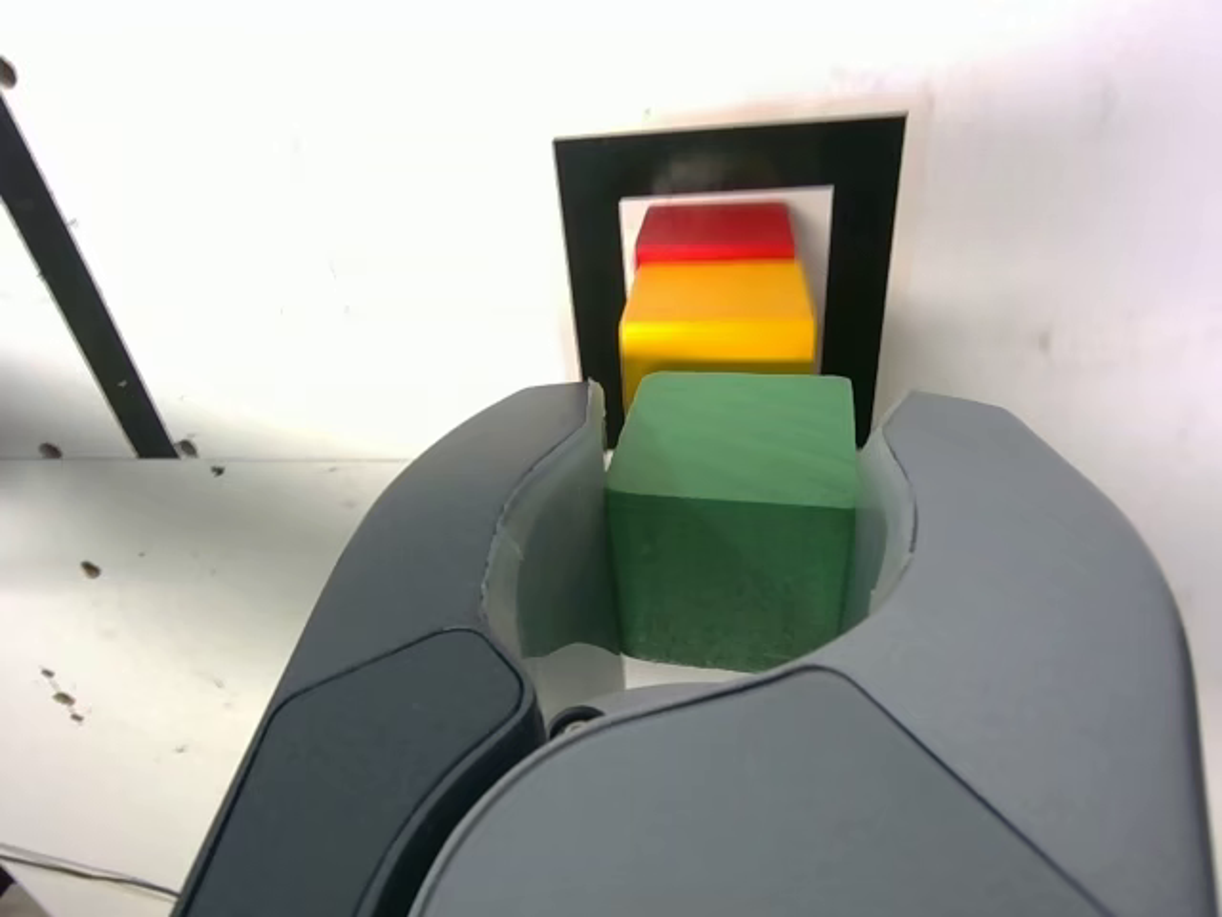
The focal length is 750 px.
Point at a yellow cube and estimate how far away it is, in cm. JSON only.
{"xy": [716, 323], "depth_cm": 15.8}
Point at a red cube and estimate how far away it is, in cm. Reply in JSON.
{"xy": [713, 230], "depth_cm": 19.8}
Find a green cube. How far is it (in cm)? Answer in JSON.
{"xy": [732, 516], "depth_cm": 11.3}
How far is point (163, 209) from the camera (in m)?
0.242
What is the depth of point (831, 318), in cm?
23.2
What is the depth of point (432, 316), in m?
0.250
